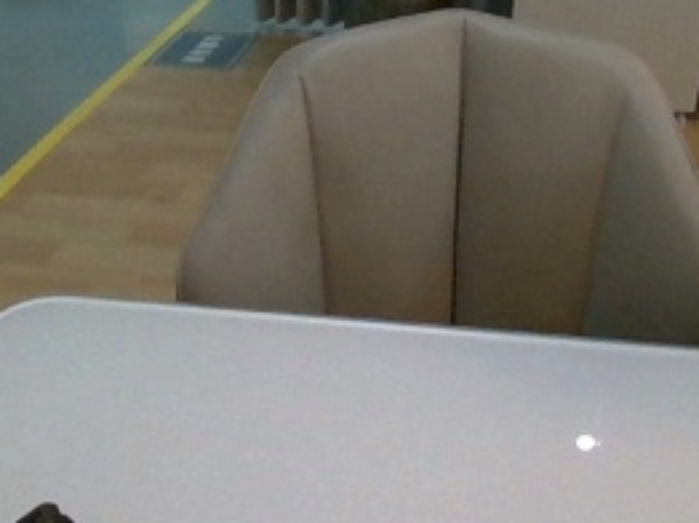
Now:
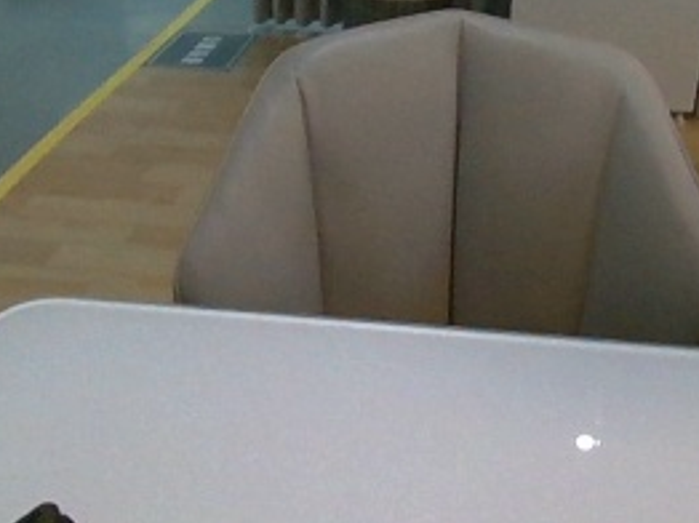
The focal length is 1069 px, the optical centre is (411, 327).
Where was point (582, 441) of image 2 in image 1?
[583, 441]
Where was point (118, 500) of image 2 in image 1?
[121, 498]
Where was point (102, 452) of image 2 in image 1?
[105, 450]
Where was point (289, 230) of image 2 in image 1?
[292, 229]
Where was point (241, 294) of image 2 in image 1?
[244, 293]
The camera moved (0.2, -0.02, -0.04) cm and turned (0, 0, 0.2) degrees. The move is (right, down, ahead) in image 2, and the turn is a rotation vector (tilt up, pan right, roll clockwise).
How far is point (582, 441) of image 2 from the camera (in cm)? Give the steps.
Match in image 1: (583, 441)
Lens distortion: small
Corrected for the turn = (583, 441) rotated by (0, 0, -0.2) degrees = (583, 440)
Disparity in x = 583 - 582 = 1 px, too small to triangulate
Estimated depth ~ 73.7 cm
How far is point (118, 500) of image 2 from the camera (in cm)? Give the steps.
Match in image 1: (121, 498)
Lens distortion: small
Corrected for the turn = (121, 498) rotated by (0, 0, -0.2) degrees = (122, 499)
Disparity in x = 122 - 118 = 4 px, too small to triangulate
Estimated depth ~ 66.6 cm
